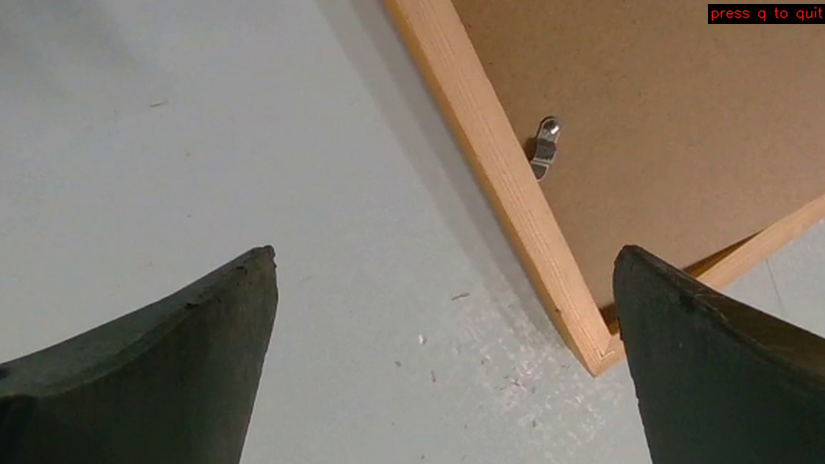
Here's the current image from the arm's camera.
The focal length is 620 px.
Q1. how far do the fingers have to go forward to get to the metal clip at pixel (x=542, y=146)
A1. 6.9 centimeters

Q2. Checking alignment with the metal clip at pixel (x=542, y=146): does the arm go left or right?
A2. right

